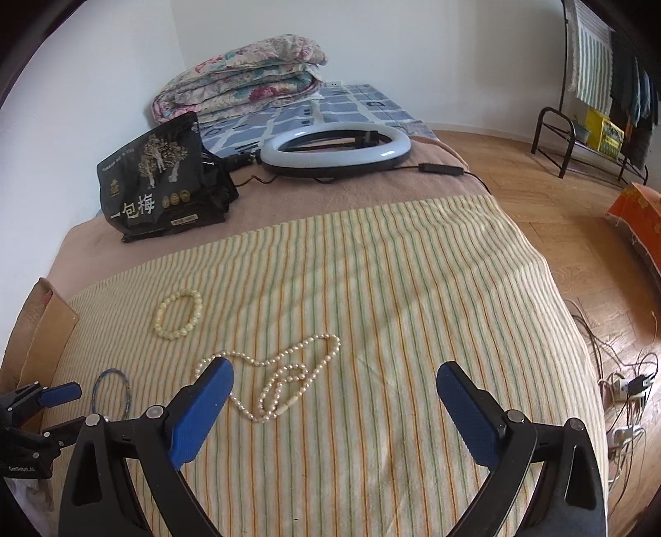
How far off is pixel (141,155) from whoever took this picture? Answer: 240 millimetres.
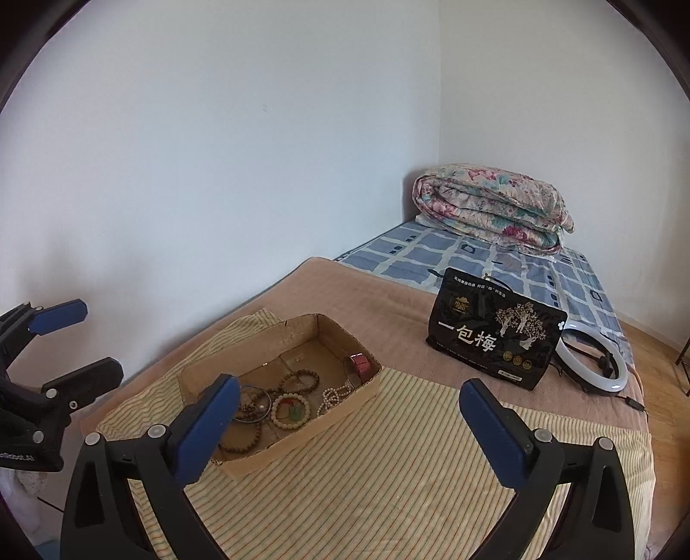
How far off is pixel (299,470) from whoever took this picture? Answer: 280 millimetres.
